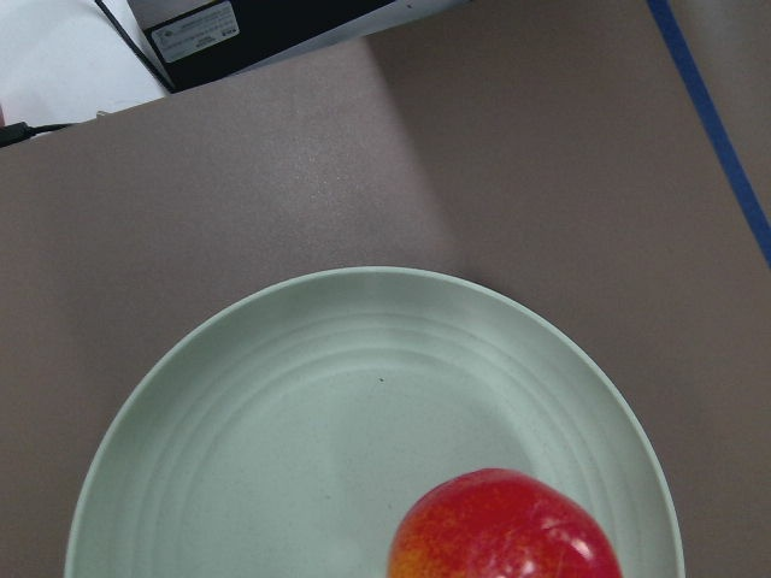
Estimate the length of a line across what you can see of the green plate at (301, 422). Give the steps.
True span ≈ 20.6 cm
Edges: (113, 422), (637, 422)
Span in pixels = 637 - 113 = 524 px
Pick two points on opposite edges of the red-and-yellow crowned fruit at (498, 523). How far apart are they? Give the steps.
True span ≈ 6.4 cm
Edges: (401, 523), (596, 523)
Span in pixels = 596 - 401 = 195 px
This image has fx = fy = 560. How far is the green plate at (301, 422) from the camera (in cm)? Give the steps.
Depth = focal length × true span / span in pixels = 560 × 20.6 / 524 = 22.0 cm
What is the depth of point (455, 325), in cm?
24.5
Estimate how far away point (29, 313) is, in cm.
25.2
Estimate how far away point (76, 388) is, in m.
0.246
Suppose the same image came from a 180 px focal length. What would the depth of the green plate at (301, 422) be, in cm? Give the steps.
Depth = focal length × true span / span in pixels = 180 × 20.6 / 524 = 7.1 cm
